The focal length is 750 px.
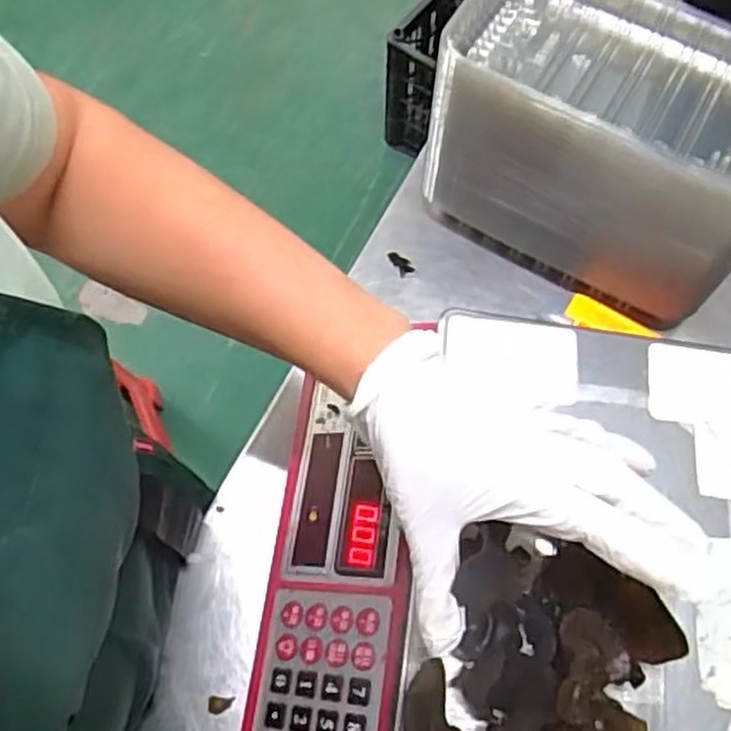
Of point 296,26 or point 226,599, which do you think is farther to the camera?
point 296,26

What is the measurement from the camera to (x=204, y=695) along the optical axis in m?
0.481

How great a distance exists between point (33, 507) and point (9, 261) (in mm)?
83

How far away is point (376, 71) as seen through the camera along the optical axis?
5.231 feet

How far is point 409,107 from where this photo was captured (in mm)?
1450

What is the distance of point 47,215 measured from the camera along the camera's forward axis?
363mm

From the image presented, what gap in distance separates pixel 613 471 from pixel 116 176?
27.5 cm

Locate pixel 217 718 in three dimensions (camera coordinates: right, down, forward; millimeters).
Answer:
(-91, 219, 478)

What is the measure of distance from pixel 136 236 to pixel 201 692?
29.2 cm

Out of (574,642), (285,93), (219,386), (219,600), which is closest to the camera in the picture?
(574,642)

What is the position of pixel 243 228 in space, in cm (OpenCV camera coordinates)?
(-6.0, -6.9, 37.6)

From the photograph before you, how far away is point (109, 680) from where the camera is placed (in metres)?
0.378

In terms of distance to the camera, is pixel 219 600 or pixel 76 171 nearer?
pixel 76 171

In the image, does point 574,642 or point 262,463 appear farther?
point 262,463

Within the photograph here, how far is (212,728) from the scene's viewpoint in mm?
477

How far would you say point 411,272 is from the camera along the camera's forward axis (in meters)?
0.597

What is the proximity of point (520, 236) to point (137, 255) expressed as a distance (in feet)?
1.007

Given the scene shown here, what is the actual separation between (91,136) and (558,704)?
338mm

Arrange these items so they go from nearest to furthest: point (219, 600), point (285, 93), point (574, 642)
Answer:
point (574, 642)
point (219, 600)
point (285, 93)

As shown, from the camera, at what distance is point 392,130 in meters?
1.494

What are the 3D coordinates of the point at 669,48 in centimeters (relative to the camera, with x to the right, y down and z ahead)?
(20.8, -21.8, 49.6)

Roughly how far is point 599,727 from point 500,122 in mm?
360

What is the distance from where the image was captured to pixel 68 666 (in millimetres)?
263
